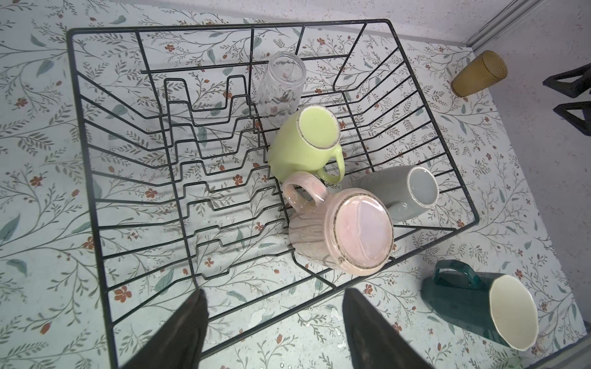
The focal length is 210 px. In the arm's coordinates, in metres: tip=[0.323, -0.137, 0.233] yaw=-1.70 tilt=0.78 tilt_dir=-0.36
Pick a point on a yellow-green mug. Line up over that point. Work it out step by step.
Yellow-green mug: pixel (304, 145)
Spot straight below the gripper: (242, 265)
Offset right in the image ≈ 0.059 m
Offset up in the image ≈ 0.129 m
Image right, in the arm's axes = (cos(yaw), sin(yaw)) = (cos(-1.70), sin(-1.70)) = (-0.129, -0.992)
Image up, in the arm's axes = (-sin(yaw), cos(yaw)) = (0.992, -0.129)
Move = offset right × image right + offset up × image up = 0.059 × (-0.129, -0.992) + 0.129 × (0.992, -0.129) = (0.120, -0.075) m
New position = tip + move = (0.323, -0.137) + (0.120, -0.075) = (0.443, -0.212) m
Length of the move = √(0.120² + (-0.075)²) = 0.142 m
Lined up to begin with (within 0.02 m)? 0.142 ≥ 0.02, so no
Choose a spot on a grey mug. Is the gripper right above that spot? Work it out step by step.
Grey mug: pixel (405, 186)
Spot straight below the gripper: (242, 265)
Offset right in the image ≈ 0.192 m
Offset up in the image ≈ 0.089 m
Image right, in the arm's axes = (cos(yaw), sin(yaw)) = (cos(-1.70), sin(-1.70)) = (-0.129, -0.992)
Image up, in the arm's axes = (-sin(yaw), cos(yaw)) = (0.992, -0.129)
Move = offset right × image right + offset up × image up = 0.192 × (-0.129, -0.992) + 0.089 × (0.992, -0.129) = (0.064, -0.202) m
New position = tip + move = (0.323, -0.137) + (0.064, -0.202) = (0.387, -0.339) m
Length of the move = √(0.064² + (-0.202)²) = 0.212 m
Lined up (within 0.02 m)? 0.212 ≥ 0.02, so no
